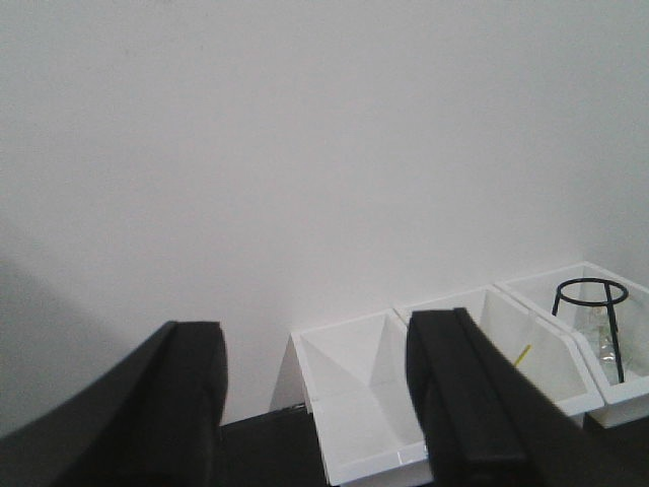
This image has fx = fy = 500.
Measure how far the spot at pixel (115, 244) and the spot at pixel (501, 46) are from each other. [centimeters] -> 58.0 cm
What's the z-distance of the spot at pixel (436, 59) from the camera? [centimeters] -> 67.6 cm
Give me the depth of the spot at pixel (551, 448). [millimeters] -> 69 mm
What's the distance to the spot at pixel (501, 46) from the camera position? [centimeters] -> 68.8 cm
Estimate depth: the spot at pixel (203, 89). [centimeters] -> 63.2 cm
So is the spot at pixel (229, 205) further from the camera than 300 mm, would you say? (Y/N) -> Y
